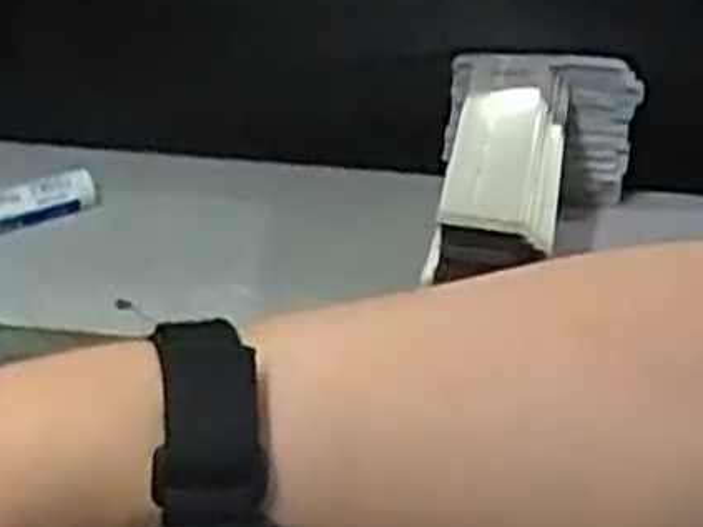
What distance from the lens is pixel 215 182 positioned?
0.568 meters

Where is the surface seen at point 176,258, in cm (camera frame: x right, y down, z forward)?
(-7.2, -0.2, 51.0)

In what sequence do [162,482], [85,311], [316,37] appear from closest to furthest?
1. [162,482]
2. [85,311]
3. [316,37]

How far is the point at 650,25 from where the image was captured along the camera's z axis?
53.1cm

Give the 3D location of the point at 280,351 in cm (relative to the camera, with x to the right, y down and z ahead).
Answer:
(-1.8, 2.2, 31.1)

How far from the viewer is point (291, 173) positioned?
0.564m

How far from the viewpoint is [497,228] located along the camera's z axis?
424mm

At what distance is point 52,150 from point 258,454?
34.5cm

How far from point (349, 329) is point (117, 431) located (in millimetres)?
64

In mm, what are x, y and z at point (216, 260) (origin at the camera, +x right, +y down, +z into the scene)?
(-55, -1, 509)

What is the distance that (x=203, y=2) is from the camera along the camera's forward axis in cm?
54.5

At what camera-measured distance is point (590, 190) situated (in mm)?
526

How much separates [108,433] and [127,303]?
200mm

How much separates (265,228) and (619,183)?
0.152 m

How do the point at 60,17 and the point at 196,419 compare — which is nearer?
the point at 196,419

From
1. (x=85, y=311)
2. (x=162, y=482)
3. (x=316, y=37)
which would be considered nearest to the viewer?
(x=162, y=482)

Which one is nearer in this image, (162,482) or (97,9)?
(162,482)

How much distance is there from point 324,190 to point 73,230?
4.35 inches

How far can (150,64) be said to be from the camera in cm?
57.1

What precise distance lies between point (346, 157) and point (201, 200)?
0.068 meters

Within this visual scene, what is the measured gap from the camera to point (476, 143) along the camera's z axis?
44.8cm

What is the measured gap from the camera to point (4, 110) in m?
0.598

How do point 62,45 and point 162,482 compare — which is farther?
point 62,45
